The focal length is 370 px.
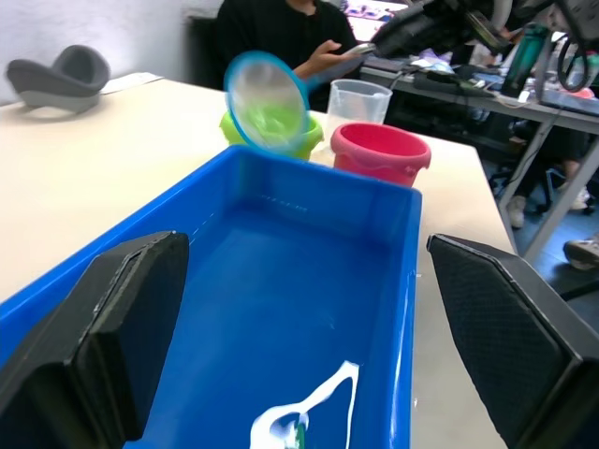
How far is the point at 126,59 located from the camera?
0.81 m

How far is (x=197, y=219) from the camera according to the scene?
330 mm

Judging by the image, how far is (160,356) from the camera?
78 mm

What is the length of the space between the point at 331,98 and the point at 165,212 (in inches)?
14.65

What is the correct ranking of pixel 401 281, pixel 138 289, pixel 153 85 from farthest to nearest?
pixel 153 85, pixel 401 281, pixel 138 289

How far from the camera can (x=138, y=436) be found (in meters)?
0.07

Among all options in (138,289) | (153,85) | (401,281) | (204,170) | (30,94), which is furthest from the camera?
(153,85)

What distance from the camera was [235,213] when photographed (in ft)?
1.25

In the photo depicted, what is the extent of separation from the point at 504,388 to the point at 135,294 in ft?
0.23

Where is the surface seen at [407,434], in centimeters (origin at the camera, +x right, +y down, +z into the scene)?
(4.5, 8.5, 14.6)

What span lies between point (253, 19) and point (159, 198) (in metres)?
0.86

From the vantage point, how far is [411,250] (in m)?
0.25

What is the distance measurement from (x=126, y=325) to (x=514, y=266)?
0.07 meters

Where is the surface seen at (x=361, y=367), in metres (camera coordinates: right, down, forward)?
(0.043, 0.095, 0.242)

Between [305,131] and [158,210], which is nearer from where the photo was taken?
[158,210]

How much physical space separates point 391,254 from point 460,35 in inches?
8.05

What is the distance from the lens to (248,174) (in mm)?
364

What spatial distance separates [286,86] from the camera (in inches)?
16.04

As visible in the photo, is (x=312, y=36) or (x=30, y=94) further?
(x=312, y=36)

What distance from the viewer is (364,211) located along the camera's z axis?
13.89 inches

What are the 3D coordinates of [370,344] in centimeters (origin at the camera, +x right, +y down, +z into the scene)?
(5.2, 8.5, 25.7)

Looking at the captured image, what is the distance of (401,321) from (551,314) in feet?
0.47
